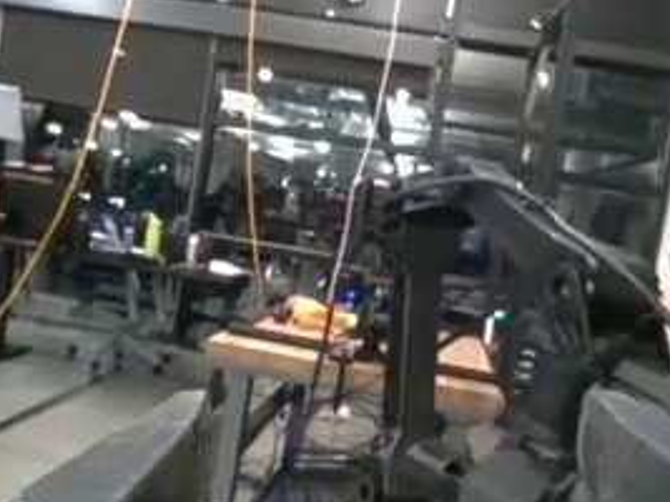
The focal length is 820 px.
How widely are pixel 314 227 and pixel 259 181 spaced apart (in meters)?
0.387

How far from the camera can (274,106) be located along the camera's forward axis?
4455 mm

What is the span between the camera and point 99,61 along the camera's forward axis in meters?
4.464

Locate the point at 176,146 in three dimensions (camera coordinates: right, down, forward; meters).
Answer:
(-0.860, -0.562, 4.436)

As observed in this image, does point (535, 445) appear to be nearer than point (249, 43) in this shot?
Yes

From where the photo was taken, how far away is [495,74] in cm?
442.0

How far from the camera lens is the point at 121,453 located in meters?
0.083

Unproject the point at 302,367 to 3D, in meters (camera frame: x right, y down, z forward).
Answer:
(-0.082, 0.289, 1.999)

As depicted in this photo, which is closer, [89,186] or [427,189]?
[427,189]

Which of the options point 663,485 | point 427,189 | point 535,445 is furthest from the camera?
point 427,189

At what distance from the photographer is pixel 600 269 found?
552 millimetres

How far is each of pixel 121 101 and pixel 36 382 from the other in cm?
157.4

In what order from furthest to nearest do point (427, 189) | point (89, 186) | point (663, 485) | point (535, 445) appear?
point (89, 186) > point (427, 189) > point (535, 445) > point (663, 485)

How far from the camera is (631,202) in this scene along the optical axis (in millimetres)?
4588

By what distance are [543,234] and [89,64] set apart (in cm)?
425.4

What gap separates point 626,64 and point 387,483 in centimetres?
433.2

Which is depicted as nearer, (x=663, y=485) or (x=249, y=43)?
(x=663, y=485)

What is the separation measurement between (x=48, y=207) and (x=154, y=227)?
0.530 metres

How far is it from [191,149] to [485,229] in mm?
3906

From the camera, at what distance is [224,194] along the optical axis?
4.422m

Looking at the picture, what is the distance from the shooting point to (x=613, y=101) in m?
4.619

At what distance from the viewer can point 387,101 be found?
4.466m

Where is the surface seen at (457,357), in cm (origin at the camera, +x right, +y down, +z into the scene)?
(34.4, 30.1, 228.4)
